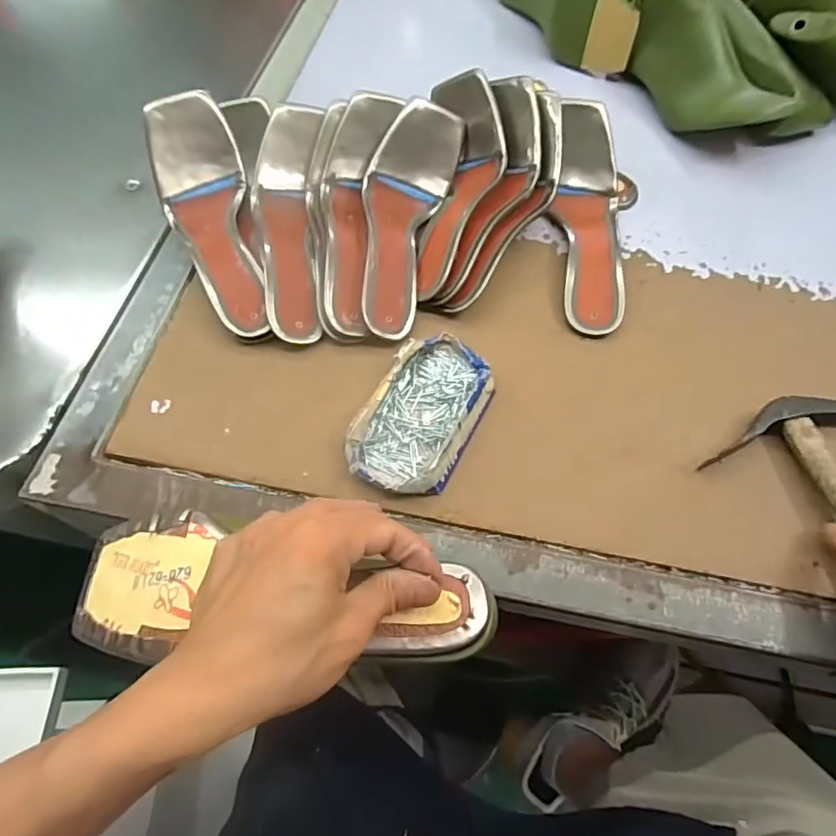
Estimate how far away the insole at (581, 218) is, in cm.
49.5
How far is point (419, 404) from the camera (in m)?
0.399
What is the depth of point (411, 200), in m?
0.447
